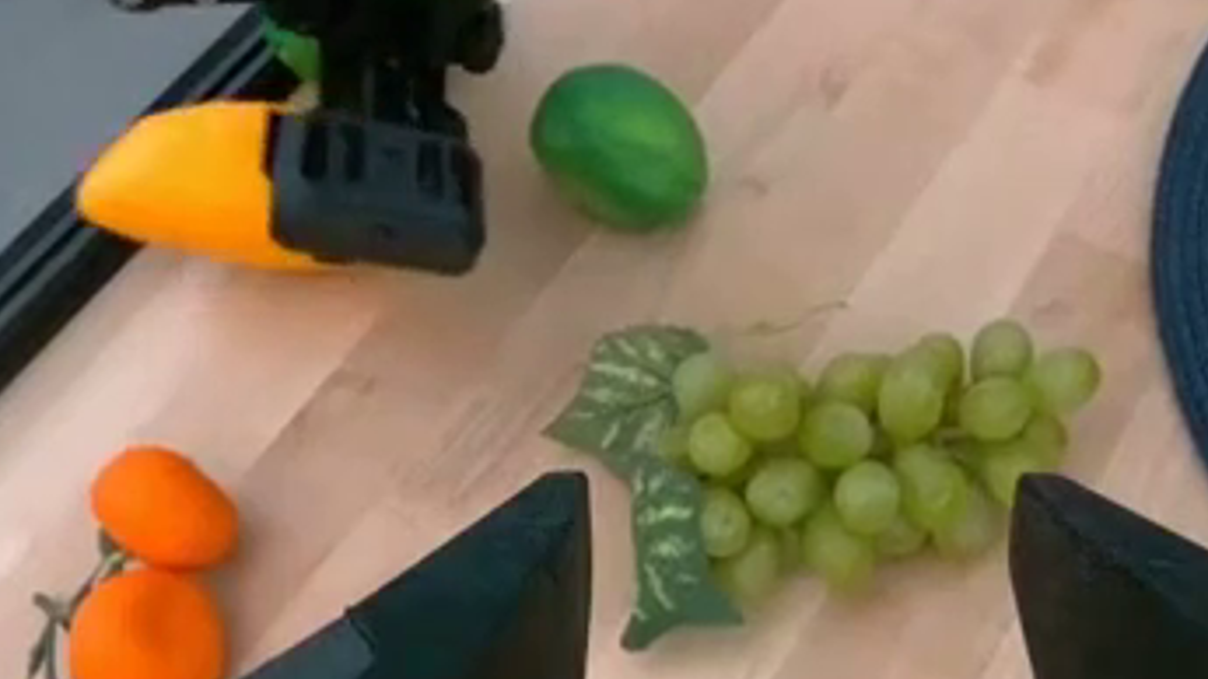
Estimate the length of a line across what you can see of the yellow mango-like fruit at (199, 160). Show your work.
Actual size ≈ 4.8 cm
Edges: (199, 106), (199, 253)
Size in pixels = 253 - 106 = 147 px
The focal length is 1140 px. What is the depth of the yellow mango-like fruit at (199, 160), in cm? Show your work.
Distance from the camera = focal length × actual size / size in pixels = 1140 × 4.8 / 147 = 37.2 cm
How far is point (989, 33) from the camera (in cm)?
41.1
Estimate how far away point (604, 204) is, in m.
0.379
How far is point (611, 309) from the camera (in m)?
0.385
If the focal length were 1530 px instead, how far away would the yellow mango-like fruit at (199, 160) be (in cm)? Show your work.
Distance from the camera = focal length × actual size / size in pixels = 1530 × 4.8 / 147 = 50.0 cm
